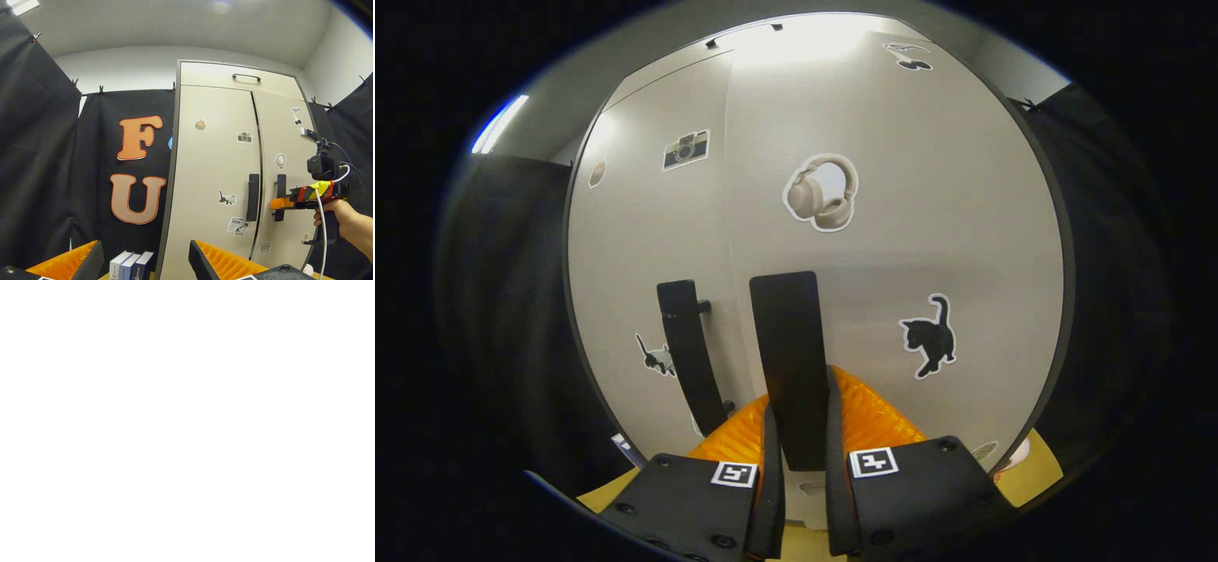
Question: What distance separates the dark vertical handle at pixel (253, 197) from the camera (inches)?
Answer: Around 17.6 in.

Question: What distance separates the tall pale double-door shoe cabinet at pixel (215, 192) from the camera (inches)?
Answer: Around 19.0 in.

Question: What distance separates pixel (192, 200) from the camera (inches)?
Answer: Around 18.5 in.

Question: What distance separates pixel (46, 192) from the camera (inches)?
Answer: Around 25.4 in.

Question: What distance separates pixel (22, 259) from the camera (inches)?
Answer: Around 13.0 in.

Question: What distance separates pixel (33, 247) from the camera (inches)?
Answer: Around 17.1 in.

